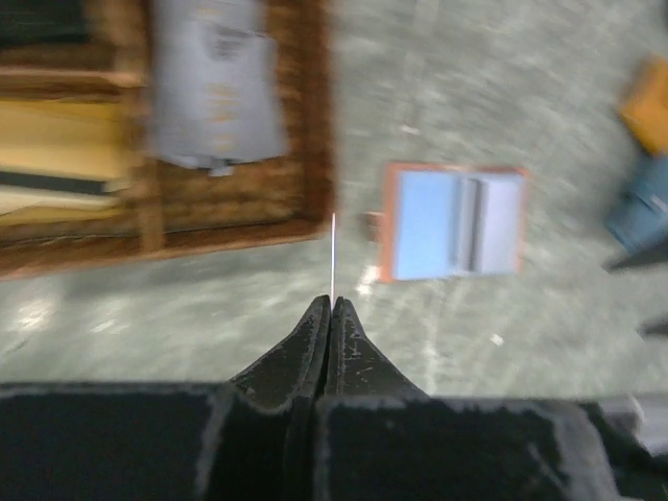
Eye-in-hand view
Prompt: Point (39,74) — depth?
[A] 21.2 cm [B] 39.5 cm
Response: [A] 21.2 cm

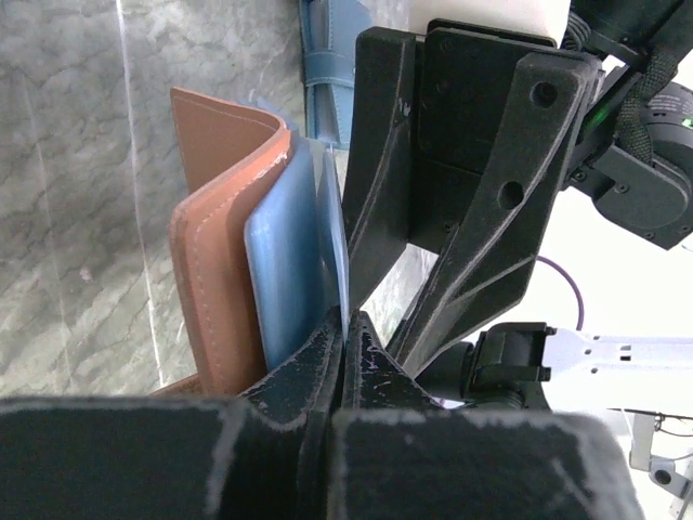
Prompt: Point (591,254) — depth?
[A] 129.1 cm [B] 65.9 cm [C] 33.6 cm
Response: [B] 65.9 cm

